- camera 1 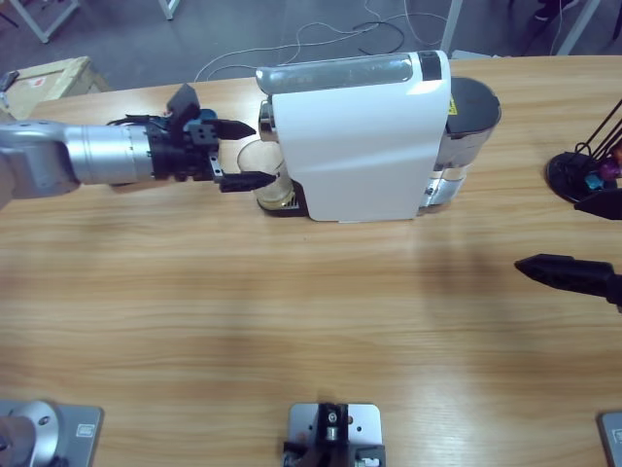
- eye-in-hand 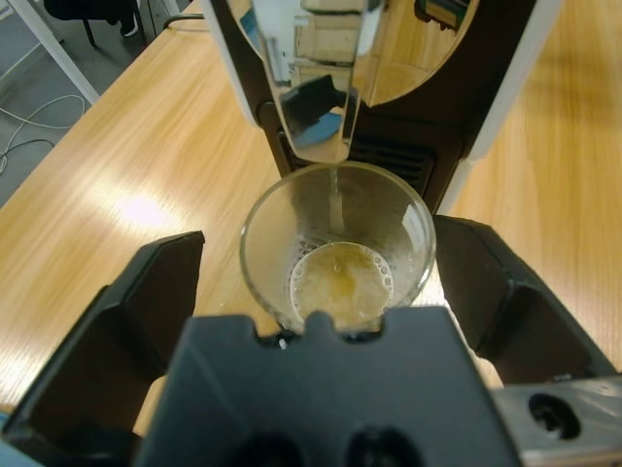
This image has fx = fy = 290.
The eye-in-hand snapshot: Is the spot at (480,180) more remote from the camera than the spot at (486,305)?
Yes
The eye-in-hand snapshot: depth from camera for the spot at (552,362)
Around 6.6 centimeters
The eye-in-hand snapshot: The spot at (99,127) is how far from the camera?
Around 32.6 centimeters
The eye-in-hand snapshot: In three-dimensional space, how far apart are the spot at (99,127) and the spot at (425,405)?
Around 42.1 centimeters
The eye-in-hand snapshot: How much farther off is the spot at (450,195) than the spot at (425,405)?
Around 10.2 centimeters
